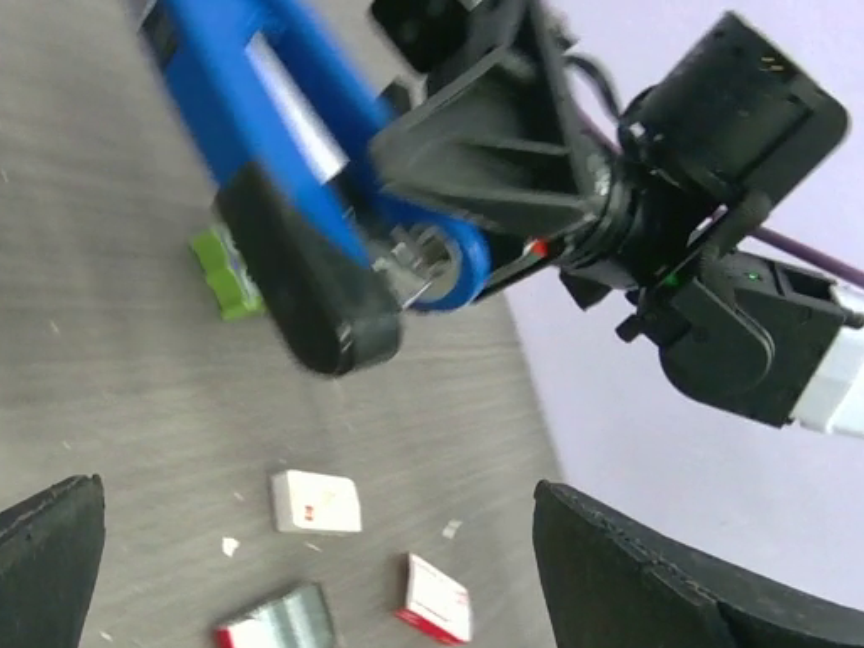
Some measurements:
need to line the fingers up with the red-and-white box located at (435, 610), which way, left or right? right
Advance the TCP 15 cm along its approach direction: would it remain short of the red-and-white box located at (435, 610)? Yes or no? no
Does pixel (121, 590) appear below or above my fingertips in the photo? below
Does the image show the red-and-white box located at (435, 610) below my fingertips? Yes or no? yes
